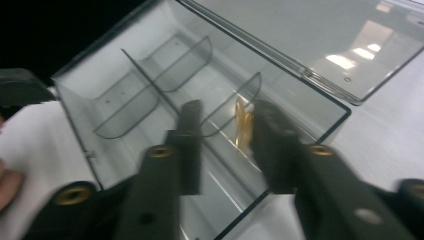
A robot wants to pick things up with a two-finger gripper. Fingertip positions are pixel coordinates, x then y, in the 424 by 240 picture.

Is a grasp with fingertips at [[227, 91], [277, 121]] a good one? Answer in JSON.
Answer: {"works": false, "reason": "misses"}

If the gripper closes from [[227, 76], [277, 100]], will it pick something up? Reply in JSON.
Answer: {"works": true}

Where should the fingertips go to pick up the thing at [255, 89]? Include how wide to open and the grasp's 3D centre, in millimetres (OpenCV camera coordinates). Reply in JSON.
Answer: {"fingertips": [[247, 73], [256, 102]], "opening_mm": 28, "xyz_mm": [30, -24, 164]}

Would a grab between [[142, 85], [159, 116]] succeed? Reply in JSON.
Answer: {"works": true}

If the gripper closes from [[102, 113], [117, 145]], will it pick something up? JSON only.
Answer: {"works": false, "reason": "off_balance"}

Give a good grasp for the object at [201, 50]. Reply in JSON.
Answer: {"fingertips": [[146, 81], [164, 112]]}

